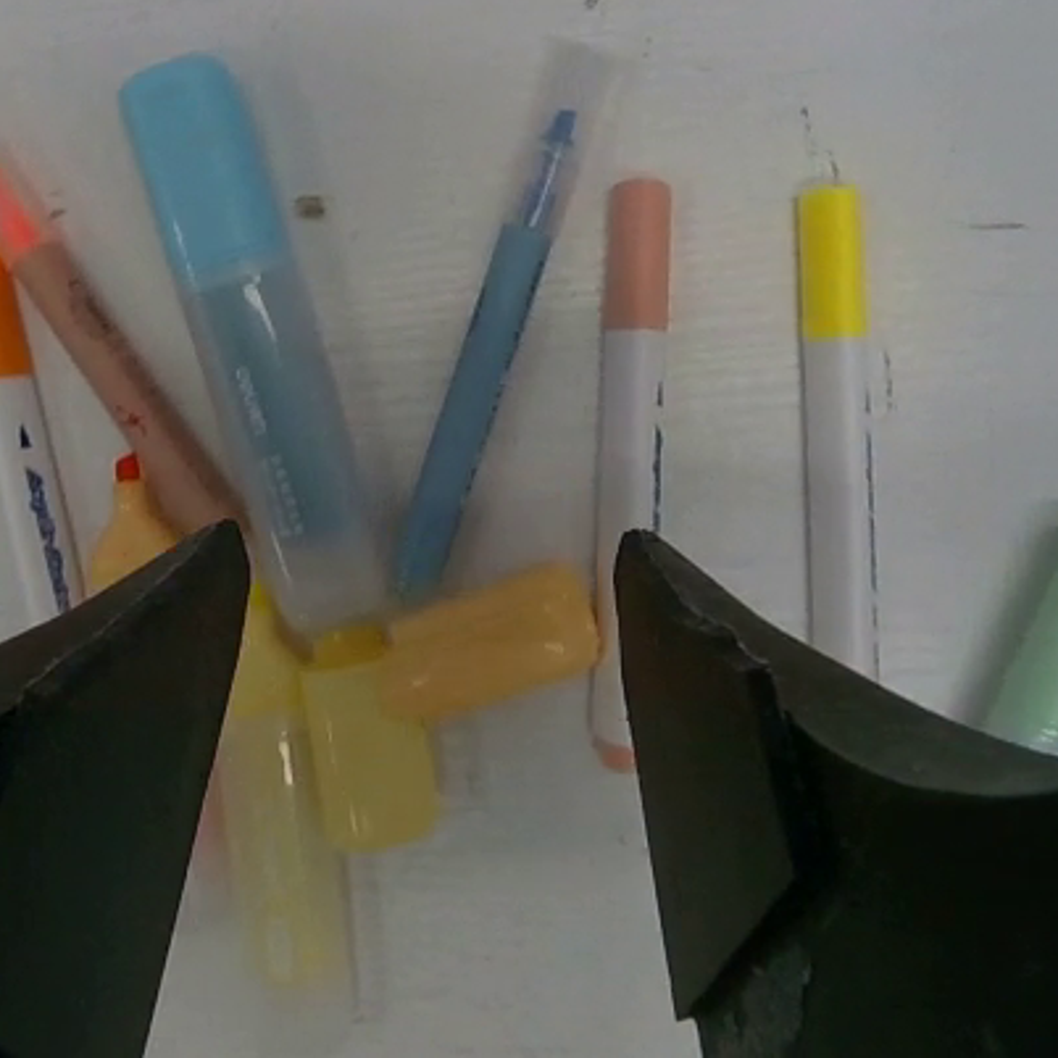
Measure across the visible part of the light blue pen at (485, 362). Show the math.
Physical size ≈ 12.2 cm
Edge pixels: (410, 603), (586, 46)
Size in pixels = √((586 - 410)² + (603 - 46)²) = 584 px
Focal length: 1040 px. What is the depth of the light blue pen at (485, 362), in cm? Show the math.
Depth = focal length × physical size / size in pixels = 1040 × 12.2 / 584 = 21.7 cm
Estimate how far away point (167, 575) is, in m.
0.122
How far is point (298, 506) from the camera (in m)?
0.212
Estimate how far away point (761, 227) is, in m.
0.214
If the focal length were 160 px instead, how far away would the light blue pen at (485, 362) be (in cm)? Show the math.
Depth = focal length × physical size / size in pixels = 160 × 12.2 / 584 = 3.3 cm
